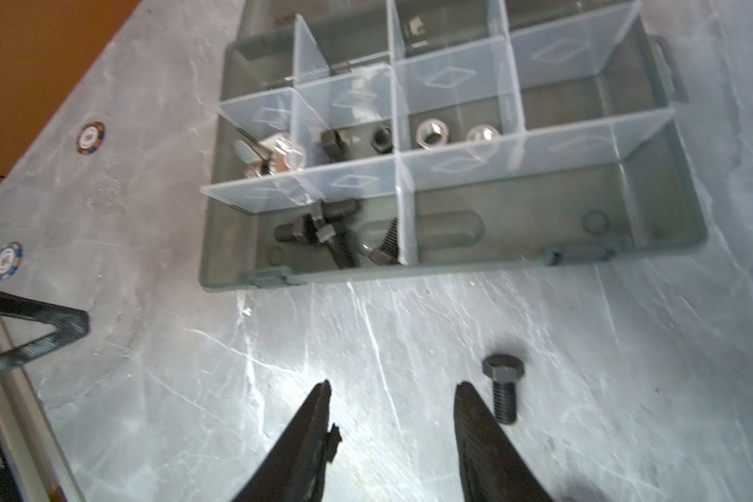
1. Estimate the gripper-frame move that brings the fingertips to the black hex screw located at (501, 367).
Right 6.6 cm; down 6.1 cm; forward 6.0 cm
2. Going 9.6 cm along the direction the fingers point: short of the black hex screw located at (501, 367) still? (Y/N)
N
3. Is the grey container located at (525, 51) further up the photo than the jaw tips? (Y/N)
Y
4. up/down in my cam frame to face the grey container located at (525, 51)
Up
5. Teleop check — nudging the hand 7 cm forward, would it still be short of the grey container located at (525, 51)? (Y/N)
Y
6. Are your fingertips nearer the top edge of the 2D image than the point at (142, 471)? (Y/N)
Y
